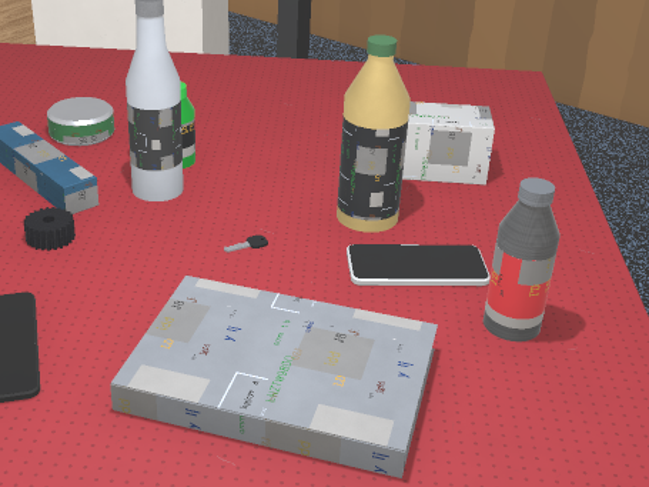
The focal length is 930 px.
Question: Estimate the real-world distance between the phone at (417, 264) and the box at (43, 167).
Options: 17.2 inches | 9.5 inches | 5.2 inches | 2.9 inches
Answer: 17.2 inches

Question: I want to know how far the bottle at (154, 107) is from the camera.
Options: 18.8 inches | 39.7 inches | 4.2 inches | 8.9 inches
Answer: 39.7 inches

Question: the depth at the point at (146, 89)?
Options: 18.2 inches | 39.2 inches
Answer: 39.2 inches

Question: the phone at (417, 264) or the point at (474, 99) nearer to camera
Options: the phone at (417, 264) | the point at (474, 99)
Answer: the phone at (417, 264)

